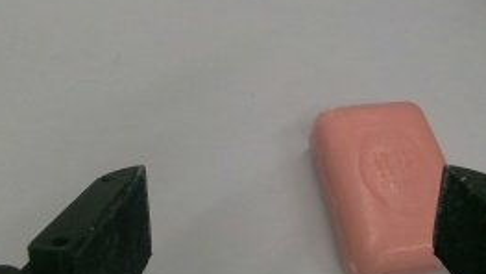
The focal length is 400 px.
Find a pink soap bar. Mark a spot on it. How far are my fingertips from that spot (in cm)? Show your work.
Where the fingertips would meet: at (285, 189), depth ≈ 11.2 cm
Pink soap bar: at (372, 143), depth ≈ 17.3 cm
Ahead = object depth - fingertip depth = 17.3 - 11.2 = 6.1 cm
Right of the fingertips ≈ 4.3 cm
Down from the fingertips ≈ -1.6 cm
Straight-line distance = √(ahead² + right² + down²) = √(6.1² + 4.3² + (-1.6)²) = 7.6 cm
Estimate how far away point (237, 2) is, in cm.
25.9
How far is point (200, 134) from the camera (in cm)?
20.4
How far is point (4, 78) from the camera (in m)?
0.217
